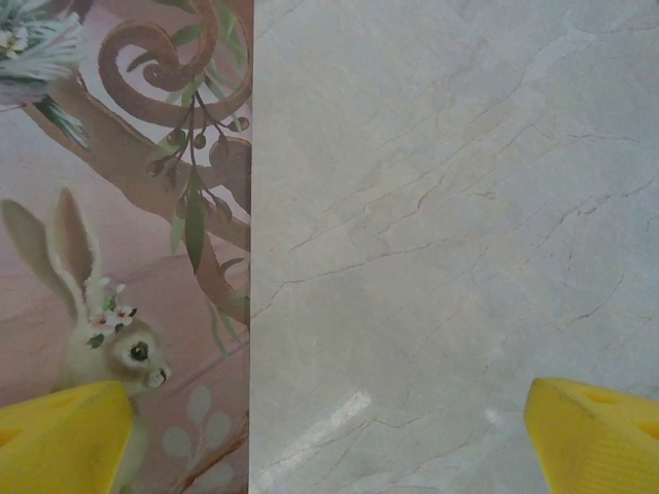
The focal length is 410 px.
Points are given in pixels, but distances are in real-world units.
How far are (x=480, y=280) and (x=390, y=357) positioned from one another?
76 millimetres

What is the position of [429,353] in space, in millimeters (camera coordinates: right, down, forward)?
(60, 59, 227)

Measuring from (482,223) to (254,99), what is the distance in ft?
0.501

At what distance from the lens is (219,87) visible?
0.113 m

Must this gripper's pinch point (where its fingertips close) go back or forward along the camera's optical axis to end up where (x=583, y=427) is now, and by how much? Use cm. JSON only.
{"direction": "back", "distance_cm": 1.8}

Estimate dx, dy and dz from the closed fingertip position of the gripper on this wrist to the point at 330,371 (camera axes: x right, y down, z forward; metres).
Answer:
(0.002, 0.027, 0.113)

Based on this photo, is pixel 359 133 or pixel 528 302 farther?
pixel 528 302

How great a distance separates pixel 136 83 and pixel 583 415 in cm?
12.6

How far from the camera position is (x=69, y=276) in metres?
0.096

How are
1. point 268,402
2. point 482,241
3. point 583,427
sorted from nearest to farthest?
point 583,427 → point 268,402 → point 482,241

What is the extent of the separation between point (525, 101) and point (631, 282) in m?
0.155

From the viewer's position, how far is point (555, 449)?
84 mm

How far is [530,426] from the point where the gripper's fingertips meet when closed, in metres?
0.048

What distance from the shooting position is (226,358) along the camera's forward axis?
0.106 m

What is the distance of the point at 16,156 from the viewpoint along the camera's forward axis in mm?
95

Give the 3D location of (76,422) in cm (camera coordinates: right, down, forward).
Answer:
(-4.6, 3.3, 7.5)

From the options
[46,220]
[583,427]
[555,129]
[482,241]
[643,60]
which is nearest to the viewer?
[583,427]

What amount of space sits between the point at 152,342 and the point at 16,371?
0.095 ft

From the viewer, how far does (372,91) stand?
23.0cm

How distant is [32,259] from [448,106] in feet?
0.758

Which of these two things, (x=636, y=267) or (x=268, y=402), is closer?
(x=268, y=402)

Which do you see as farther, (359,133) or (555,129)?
(555,129)

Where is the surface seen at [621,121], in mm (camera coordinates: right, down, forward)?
(229, -97, 307)

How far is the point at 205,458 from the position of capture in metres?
0.102

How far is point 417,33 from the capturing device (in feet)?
0.808

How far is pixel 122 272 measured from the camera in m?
0.100

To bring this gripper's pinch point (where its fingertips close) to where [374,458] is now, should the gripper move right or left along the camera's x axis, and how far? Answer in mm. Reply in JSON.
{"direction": "right", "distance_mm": 26}
